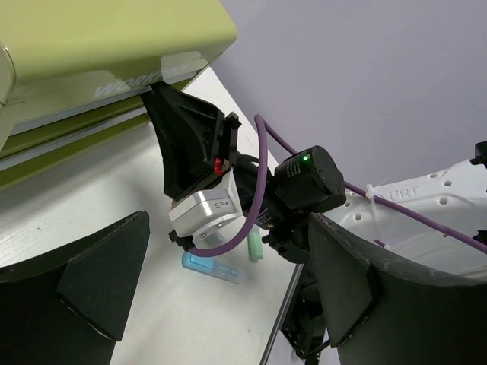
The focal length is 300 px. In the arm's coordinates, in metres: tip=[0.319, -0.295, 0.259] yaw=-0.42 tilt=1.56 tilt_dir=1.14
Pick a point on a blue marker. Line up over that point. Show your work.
Blue marker: pixel (204, 266)
Going straight down, the gripper lands at: (51, 312)
Offset right in the image ≈ 0.168 m
Offset up in the image ≈ 0.094 m
Image right, in the arm's axes = (cos(yaw), sin(yaw)) = (cos(-0.42), sin(-0.42)) = (0.913, -0.408)
Image up, in the arm's axes = (-sin(yaw), cos(yaw)) = (0.408, 0.913)
Move = offset right · image right + offset up · image up = 0.168 · (0.913, -0.408) + 0.094 · (0.408, 0.913) = (0.192, 0.017) m
New position = tip + move = (0.319, -0.295) + (0.192, 0.017) = (0.511, -0.278) m
Length of the move = √(0.192² + 0.017²) = 0.193 m
Lined up already (within 0.02 m)? 0.193 ≥ 0.02, so no
